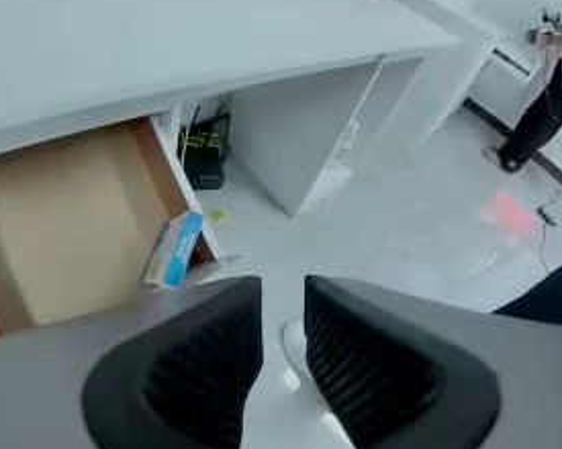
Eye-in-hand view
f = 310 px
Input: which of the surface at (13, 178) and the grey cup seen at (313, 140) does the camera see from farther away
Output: Grey cup not visible.
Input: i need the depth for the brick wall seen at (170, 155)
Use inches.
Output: Not in frame.
